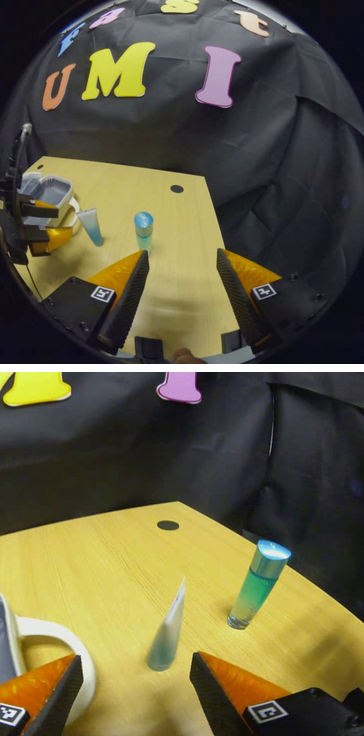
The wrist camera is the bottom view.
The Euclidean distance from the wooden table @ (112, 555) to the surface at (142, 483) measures 25.2 centimeters.
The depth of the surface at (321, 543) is 66.3 centimeters.
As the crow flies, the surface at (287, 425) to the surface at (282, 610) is 67.5 centimeters.
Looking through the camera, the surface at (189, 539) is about 46.9 centimeters away.
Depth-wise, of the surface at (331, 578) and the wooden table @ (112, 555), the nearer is the wooden table @ (112, 555).
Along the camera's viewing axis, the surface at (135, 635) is 25.0 centimeters out.
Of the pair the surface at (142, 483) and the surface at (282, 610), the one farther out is the surface at (142, 483).
